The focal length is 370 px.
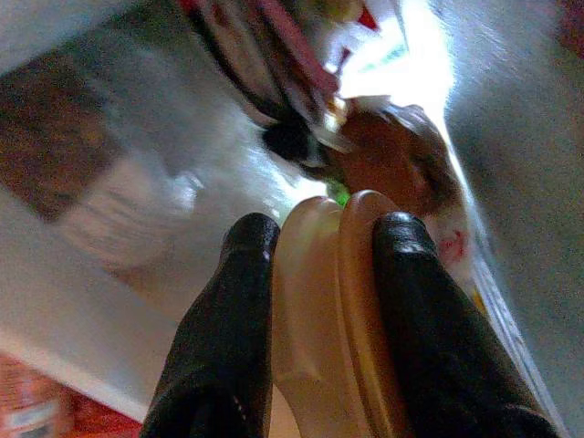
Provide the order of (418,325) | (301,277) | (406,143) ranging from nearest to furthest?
(418,325) → (301,277) → (406,143)

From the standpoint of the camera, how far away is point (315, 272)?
8.1 centimetres

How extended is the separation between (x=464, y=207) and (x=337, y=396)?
0.369m

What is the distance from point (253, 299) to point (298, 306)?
0.043 ft

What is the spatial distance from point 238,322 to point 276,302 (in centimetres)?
1.7

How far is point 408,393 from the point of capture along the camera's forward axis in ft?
0.196

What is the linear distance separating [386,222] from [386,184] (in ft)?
0.849

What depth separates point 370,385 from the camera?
0.062 meters

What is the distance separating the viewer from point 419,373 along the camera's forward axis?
0.058 m

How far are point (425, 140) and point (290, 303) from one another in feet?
0.960

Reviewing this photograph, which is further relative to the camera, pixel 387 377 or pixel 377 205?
pixel 377 205

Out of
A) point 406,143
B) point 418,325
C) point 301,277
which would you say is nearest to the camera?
point 418,325

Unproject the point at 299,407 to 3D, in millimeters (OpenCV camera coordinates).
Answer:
(0, 37, 72)

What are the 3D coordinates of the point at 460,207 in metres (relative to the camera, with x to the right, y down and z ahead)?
(0.166, -0.010, 0.383)

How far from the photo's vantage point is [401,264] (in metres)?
0.070

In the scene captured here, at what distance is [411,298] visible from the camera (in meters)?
0.064

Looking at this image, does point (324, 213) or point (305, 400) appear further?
point (324, 213)

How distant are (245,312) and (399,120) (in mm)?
295

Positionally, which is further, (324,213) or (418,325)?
(324,213)

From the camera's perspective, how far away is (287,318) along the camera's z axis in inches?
2.95

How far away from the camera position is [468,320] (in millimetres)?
60

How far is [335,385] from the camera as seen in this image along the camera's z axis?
6.6cm

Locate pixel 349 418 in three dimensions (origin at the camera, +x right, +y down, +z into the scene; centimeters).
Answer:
(0.9, 3.5, 6.5)
